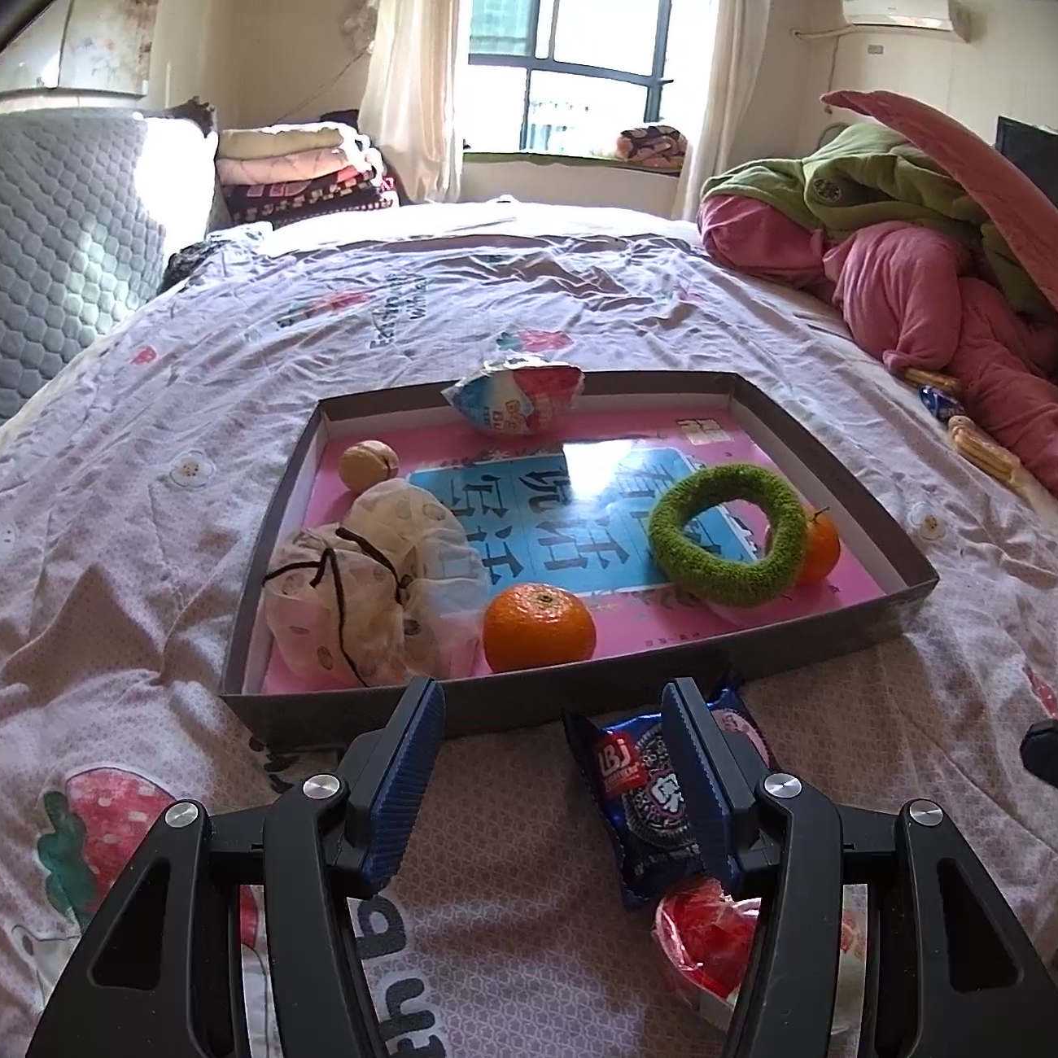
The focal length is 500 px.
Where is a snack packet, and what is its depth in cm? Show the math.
Pixel: (518, 395)
Endpoints: (443, 395), (577, 395)
Apparent size = 577 - 443 = 134 px
Actual size ~ 7.9 cm
Depth = focal length * actual size / apparent size = 500 * 7.9 / 134 = 29.5 cm
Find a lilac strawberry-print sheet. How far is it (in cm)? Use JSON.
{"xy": [509, 868], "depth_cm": 13.4}
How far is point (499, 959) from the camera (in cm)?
11.5
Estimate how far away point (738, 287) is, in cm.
59.3
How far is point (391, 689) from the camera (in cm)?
14.2
